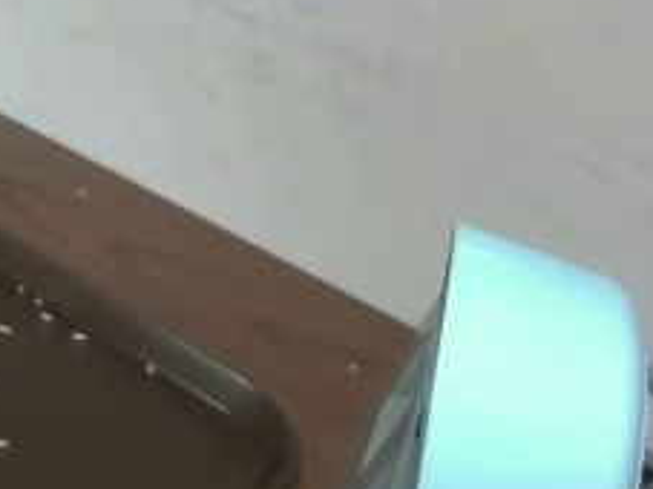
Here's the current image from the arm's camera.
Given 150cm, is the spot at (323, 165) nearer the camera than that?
Yes
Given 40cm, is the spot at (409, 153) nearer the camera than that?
No
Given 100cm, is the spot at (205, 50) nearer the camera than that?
Yes
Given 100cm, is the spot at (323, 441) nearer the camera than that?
Yes
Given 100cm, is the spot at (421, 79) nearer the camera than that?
Yes
